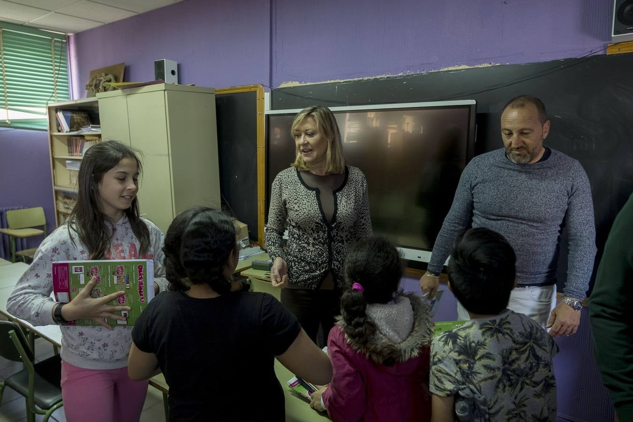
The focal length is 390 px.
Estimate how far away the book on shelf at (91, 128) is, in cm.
414.5
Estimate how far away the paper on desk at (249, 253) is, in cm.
319.3
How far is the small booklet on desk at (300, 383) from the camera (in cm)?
139.5
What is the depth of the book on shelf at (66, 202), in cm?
473.4
